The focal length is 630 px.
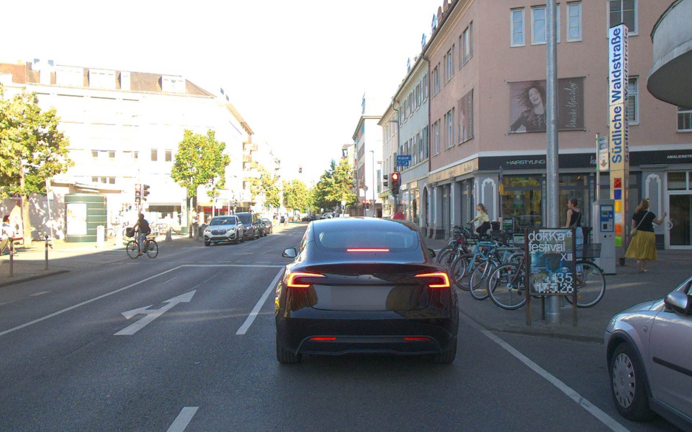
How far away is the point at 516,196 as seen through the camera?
31.2m

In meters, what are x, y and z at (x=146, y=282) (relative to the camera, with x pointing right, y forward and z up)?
(-4.68, 14.82, -1.48)

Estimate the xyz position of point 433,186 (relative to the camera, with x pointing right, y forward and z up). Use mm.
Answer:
(5396, 39003, 1743)

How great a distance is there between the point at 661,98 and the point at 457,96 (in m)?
19.1

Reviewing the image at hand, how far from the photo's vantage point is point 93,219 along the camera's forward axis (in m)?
36.5

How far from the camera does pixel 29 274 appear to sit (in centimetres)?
1753

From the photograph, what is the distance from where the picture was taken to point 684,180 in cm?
2528

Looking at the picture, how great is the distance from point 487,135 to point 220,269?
14419 mm

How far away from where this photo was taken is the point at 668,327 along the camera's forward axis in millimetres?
4270

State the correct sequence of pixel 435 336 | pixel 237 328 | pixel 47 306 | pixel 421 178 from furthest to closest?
pixel 421 178
pixel 47 306
pixel 237 328
pixel 435 336

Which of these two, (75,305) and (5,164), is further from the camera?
(5,164)

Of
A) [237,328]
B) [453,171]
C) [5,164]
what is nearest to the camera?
[237,328]

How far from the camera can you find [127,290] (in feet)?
43.2

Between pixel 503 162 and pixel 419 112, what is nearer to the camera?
pixel 503 162

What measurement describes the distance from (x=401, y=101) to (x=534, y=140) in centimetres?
2740

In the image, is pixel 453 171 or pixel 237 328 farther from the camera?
pixel 453 171

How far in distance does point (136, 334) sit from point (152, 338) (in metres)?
0.30

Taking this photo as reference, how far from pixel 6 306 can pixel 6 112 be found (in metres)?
12.6

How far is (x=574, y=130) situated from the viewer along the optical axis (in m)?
26.2

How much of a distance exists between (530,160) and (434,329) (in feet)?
73.0

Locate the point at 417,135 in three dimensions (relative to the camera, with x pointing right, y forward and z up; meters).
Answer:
(5.11, 45.20, 5.52)

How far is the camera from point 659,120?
2518 cm

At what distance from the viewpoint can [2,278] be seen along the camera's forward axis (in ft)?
53.0
